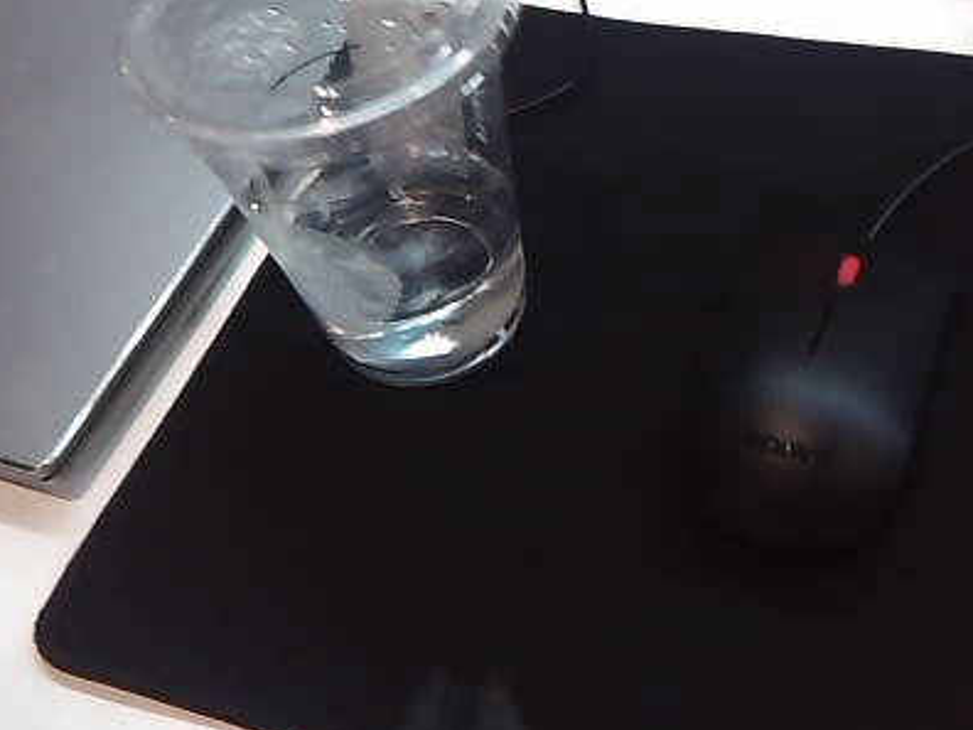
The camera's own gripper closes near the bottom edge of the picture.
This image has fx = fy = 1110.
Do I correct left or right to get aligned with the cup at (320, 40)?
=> Left, no doubt.
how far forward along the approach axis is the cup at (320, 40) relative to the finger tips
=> Roughly 198 mm ahead of the tips.
